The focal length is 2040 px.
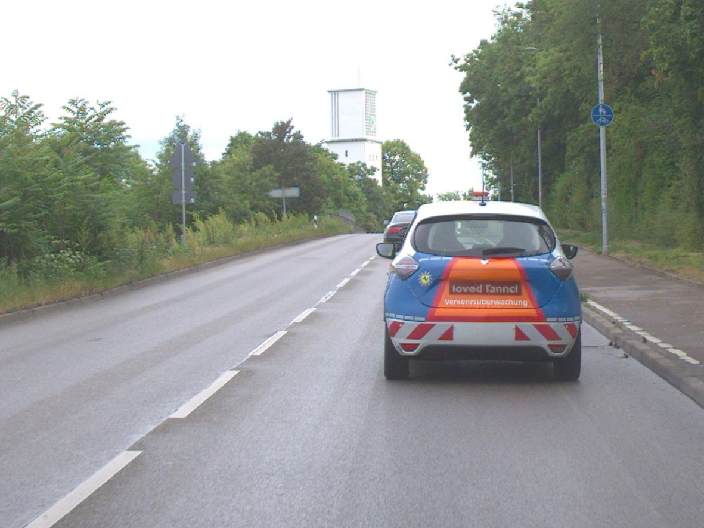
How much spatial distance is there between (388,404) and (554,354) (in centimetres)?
163

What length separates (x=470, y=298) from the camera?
16622 mm

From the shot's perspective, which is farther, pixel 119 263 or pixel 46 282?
pixel 119 263

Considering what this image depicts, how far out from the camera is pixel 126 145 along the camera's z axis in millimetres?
40642

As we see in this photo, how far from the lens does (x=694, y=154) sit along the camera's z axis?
57581 mm

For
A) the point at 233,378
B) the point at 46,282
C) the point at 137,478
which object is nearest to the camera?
the point at 137,478

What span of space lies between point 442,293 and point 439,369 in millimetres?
2264

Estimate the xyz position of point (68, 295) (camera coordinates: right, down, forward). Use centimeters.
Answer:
(-425, 47, 3087)

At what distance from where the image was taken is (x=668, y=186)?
58.5m

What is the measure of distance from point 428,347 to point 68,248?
1888cm

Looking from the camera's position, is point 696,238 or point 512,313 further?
point 696,238

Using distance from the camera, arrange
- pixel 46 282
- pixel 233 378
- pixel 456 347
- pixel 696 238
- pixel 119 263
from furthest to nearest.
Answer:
pixel 696 238, pixel 119 263, pixel 46 282, pixel 233 378, pixel 456 347

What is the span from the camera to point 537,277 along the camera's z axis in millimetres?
16648

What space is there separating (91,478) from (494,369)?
26.5 ft

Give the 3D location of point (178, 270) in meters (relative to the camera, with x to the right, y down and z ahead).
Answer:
(-3.61, 0.15, 42.71)

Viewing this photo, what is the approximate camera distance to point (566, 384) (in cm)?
1700

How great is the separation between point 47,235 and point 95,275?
2.21 meters

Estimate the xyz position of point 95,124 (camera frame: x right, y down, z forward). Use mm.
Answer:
(-4889, -2645, 39101)

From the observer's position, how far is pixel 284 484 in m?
11.1

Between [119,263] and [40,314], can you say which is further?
[119,263]

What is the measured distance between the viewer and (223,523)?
387 inches

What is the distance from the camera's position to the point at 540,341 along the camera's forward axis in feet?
54.1

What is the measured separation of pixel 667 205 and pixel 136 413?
45.1 metres
